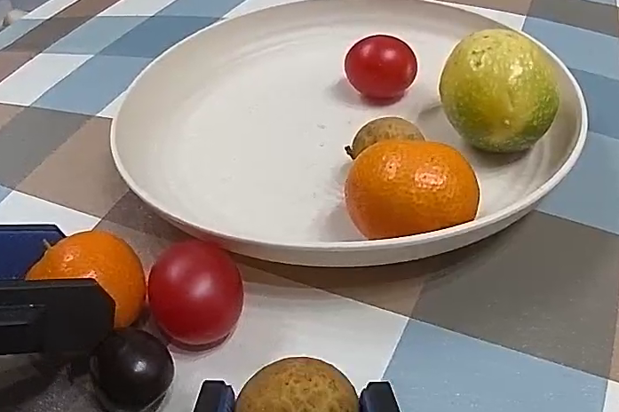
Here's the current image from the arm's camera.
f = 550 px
object length the small orange near (404, 188): 4 cm
width (the red tomato near (192, 289)): 3 cm
direct distance the green citrus near (498, 88)–the small orange near (404, 188): 6 cm
